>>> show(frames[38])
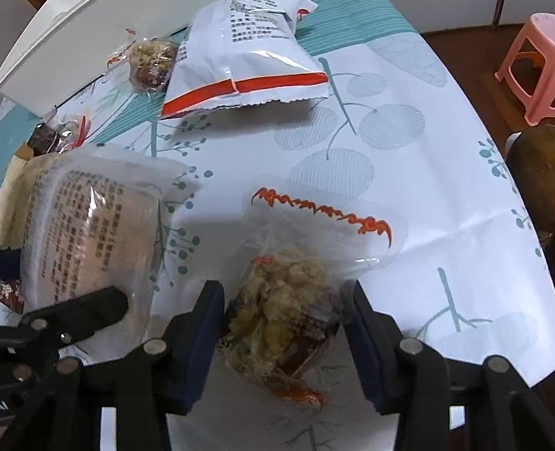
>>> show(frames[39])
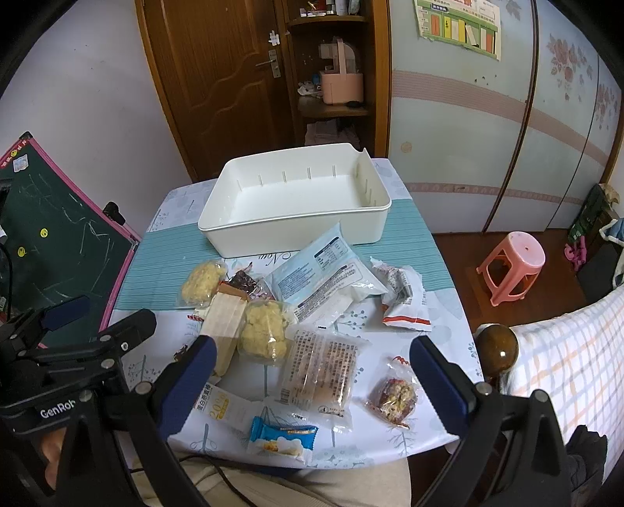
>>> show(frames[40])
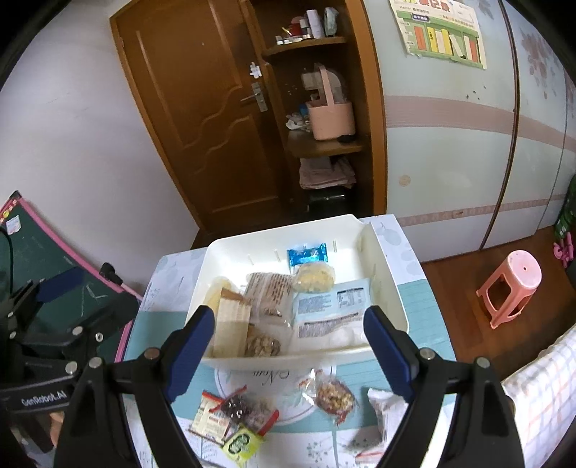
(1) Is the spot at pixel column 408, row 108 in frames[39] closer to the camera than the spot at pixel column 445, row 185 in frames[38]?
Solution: no
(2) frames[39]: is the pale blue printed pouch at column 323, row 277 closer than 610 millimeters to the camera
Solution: yes
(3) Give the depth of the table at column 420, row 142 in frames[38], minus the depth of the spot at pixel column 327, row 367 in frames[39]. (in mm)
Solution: -103 millimeters
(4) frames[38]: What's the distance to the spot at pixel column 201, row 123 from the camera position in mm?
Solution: ~188 millimeters
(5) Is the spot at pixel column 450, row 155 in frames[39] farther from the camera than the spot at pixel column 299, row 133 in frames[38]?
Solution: yes
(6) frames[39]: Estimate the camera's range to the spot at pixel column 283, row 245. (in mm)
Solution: ~392 millimeters
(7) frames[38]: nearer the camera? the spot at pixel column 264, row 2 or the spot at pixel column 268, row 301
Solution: the spot at pixel column 268, row 301
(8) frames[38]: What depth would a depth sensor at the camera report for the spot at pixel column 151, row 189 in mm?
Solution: ~130 millimeters
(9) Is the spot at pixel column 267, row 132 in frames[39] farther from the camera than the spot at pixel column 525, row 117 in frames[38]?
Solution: yes
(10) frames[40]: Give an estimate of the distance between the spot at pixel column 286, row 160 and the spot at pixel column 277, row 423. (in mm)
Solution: ~1375 millimeters
